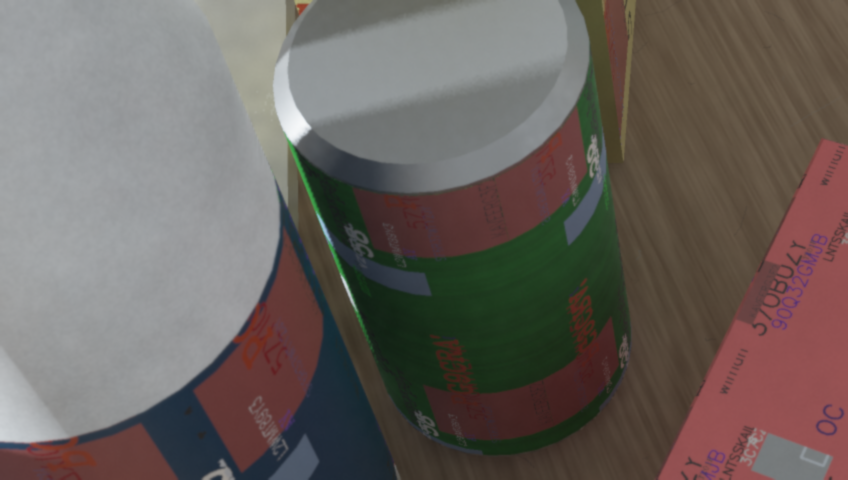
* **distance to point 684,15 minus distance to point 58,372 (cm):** 23.8
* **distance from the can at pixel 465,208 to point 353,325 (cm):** 12.8
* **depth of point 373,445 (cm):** 35.8
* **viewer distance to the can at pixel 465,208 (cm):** 33.7
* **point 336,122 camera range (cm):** 34.0
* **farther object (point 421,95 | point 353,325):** point 353,325
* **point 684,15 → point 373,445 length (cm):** 19.8
